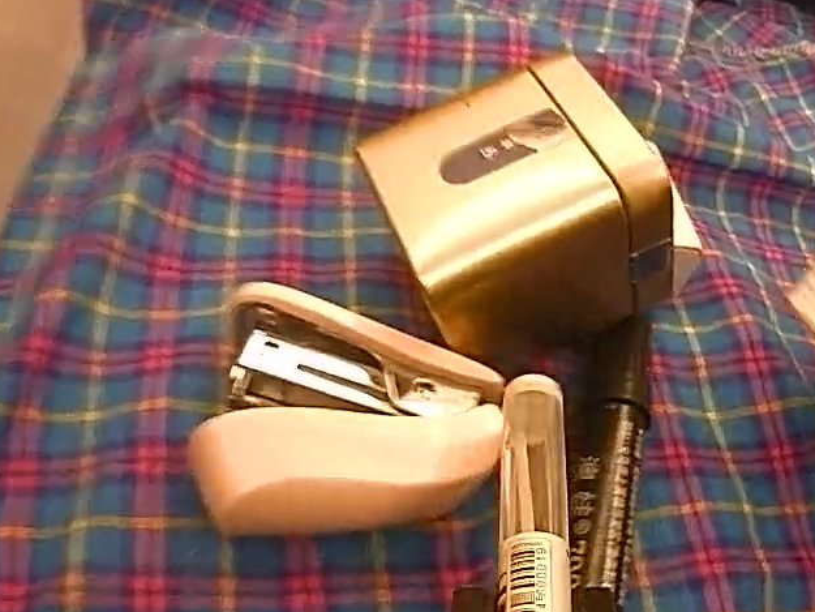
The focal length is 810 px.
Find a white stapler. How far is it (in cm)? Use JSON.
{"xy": [342, 426], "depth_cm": 14.3}
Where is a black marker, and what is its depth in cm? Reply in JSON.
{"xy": [617, 379], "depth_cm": 17.5}
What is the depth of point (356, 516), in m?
0.145
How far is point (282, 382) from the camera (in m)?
0.147
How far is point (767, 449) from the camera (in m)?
0.192
